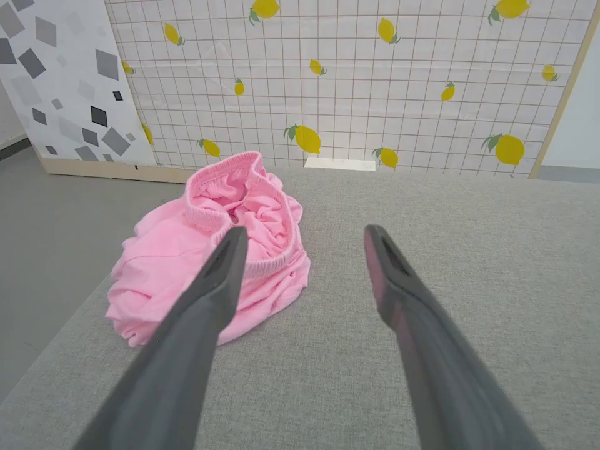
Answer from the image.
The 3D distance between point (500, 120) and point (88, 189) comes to one hundred forty-six centimetres.
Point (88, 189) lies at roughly one hundred nineteen centimetres from the camera.
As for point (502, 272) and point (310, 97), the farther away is point (310, 97).
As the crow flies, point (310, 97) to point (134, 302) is eighty centimetres.
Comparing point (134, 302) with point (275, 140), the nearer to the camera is point (134, 302).
